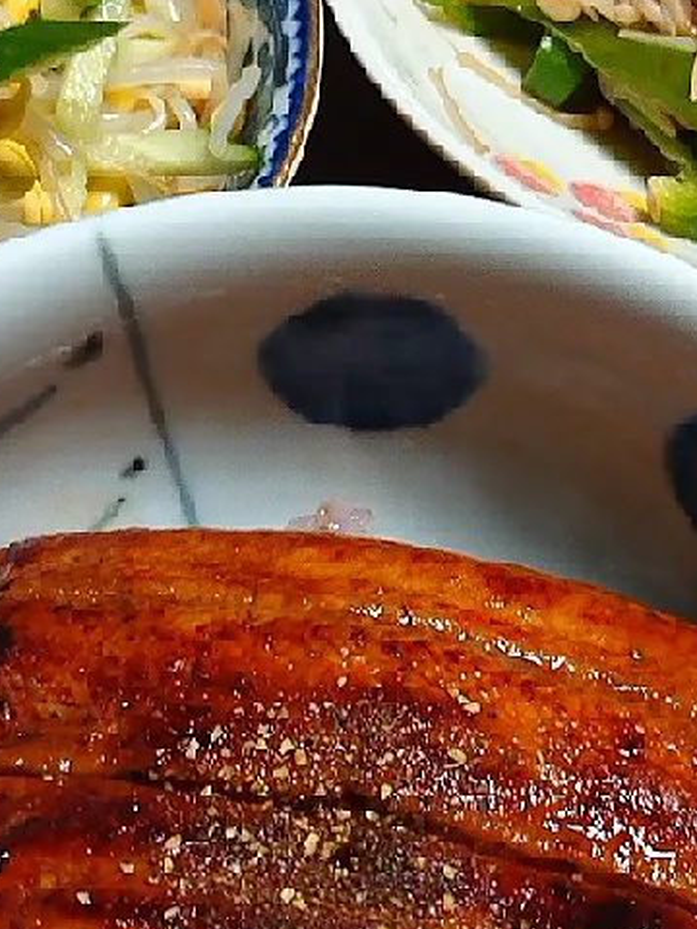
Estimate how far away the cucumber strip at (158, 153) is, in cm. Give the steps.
Endpoints: (84, 145), (253, 161)
True span ≈ 2.5 cm
Span in pixels = √((253 − 84)² + (161 − 145)²) = 170 px
Focal length ≈ 1960 px
Depth = focal length × true span ÷ span in pixels = 1960 × 2.5 ÷ 170 = 28.8 cm
